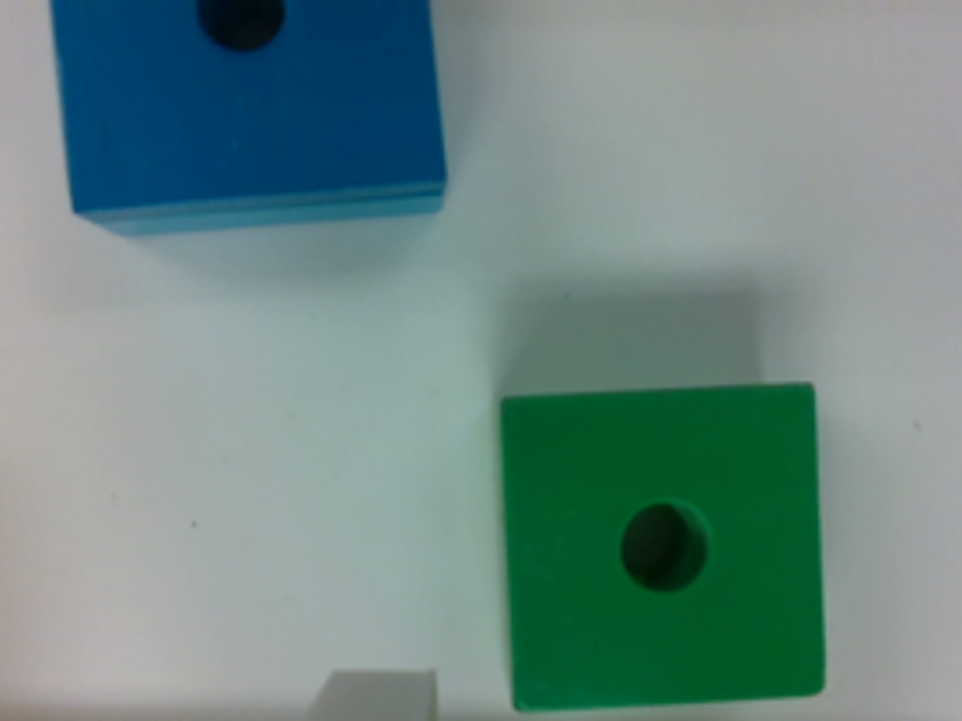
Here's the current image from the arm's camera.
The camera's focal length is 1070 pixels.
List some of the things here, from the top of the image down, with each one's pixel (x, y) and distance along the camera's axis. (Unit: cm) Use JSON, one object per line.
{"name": "blue block", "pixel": [169, 124], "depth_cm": 19.8}
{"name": "green square block", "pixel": [662, 544], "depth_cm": 23.1}

